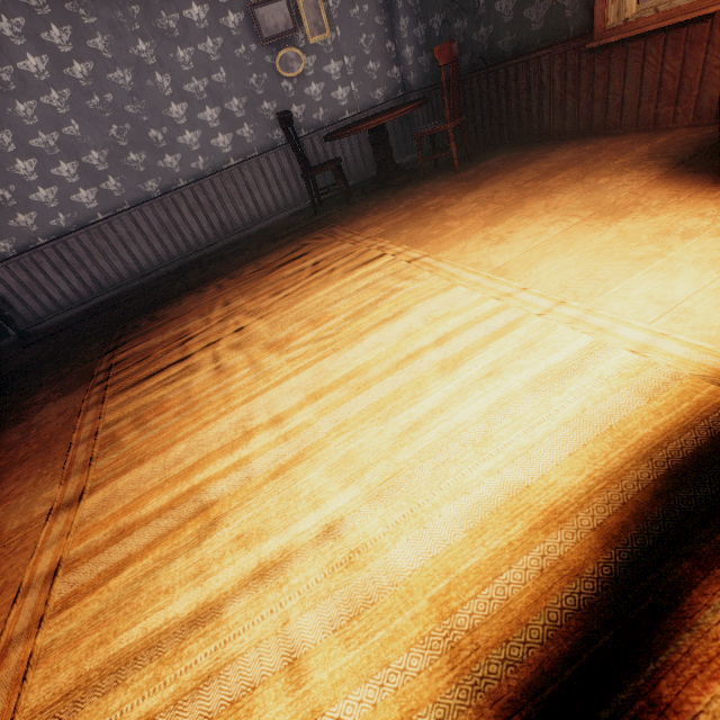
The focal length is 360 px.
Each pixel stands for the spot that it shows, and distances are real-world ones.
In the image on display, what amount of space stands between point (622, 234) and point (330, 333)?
1.78m

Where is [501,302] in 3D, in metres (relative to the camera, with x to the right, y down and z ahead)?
(0.72, -0.29, 1.83)

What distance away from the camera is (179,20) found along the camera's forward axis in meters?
4.53

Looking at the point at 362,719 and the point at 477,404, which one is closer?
the point at 362,719

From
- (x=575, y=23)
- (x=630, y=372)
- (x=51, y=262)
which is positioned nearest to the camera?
(x=630, y=372)

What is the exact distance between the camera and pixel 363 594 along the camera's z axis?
38.4 inches

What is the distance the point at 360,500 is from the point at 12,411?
10.7 ft

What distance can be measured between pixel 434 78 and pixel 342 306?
4.95 meters

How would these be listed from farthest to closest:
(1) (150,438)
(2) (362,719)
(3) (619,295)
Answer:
(1) (150,438)
(3) (619,295)
(2) (362,719)

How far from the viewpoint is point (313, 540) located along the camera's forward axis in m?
1.14

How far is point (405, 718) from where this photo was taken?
2.50ft

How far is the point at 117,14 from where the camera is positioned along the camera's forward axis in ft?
14.1

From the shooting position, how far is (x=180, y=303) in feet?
11.8

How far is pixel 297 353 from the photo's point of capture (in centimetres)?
208

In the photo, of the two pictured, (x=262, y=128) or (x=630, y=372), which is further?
(x=262, y=128)

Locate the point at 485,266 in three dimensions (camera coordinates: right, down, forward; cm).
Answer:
(80, -60, 230)

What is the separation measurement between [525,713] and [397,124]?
722cm

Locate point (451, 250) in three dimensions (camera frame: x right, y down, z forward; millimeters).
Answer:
(675, -807, 2648)

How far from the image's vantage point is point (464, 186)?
382 centimetres

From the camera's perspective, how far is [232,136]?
5.27 meters

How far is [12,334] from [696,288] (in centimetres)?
712

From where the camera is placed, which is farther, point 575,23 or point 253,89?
point 253,89

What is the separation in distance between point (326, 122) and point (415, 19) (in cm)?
178
